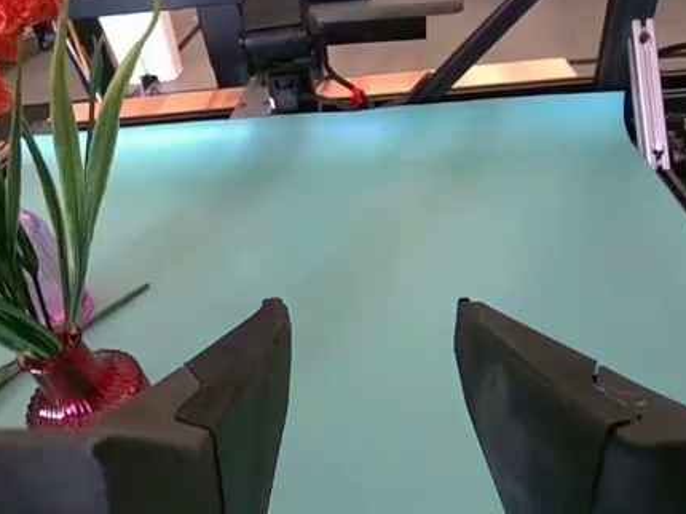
<question>If the gripper moves 0.07 m in the direction it points, is it still short of the red vase, or not?
A) No B) Yes</question>
<answer>B</answer>
<question>Compute the x-y correction (gripper frame, no approach) needed to point the gripper at the red vase.
A) right by 0.129 m, down by 0.099 m B) left by 0.129 m, down by 0.099 m C) right by 0.129 m, up by 0.099 m D) left by 0.129 m, up by 0.099 m</question>
<answer>B</answer>
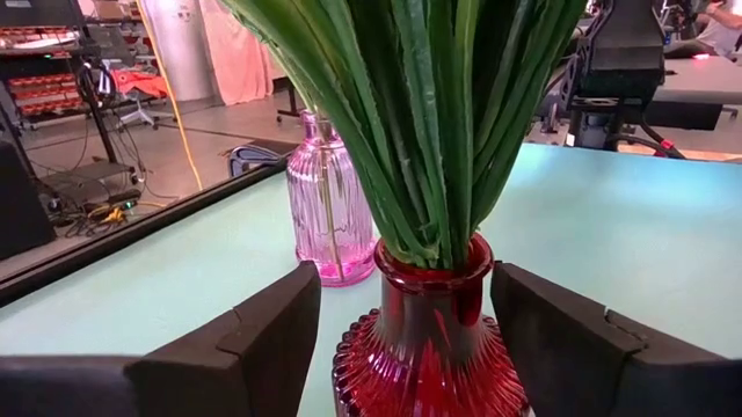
<question>If the gripper moves 0.2 m in the direction it points, is it still short of the pink vase at column 333, row 229, or not?
A) No B) Yes</question>
<answer>A</answer>
<question>Compute the x-y correction (gripper frame, no approach) needed to point the gripper at the red vase at column 421, row 364.</question>
<answer>right by 0.002 m, down by 0.016 m</answer>
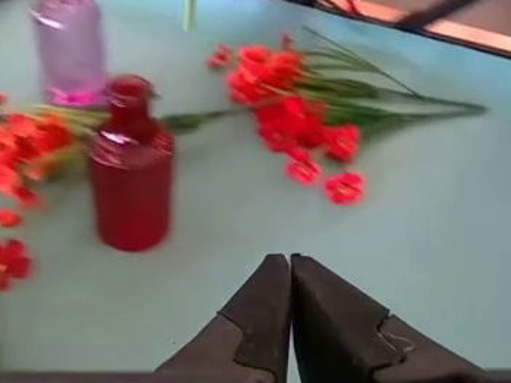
<question>If the gripper moves 0.4 m in the direction it points, is it still short of the red vase, or not?
A) No B) Yes</question>
<answer>A</answer>
